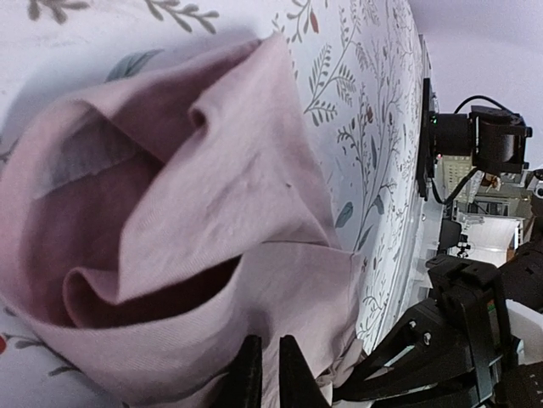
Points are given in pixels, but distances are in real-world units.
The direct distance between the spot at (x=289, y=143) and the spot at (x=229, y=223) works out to 40 mm.
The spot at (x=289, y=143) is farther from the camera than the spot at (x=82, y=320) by 53 mm.
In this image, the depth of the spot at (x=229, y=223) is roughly 77 mm.
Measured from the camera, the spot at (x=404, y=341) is 154 mm away.
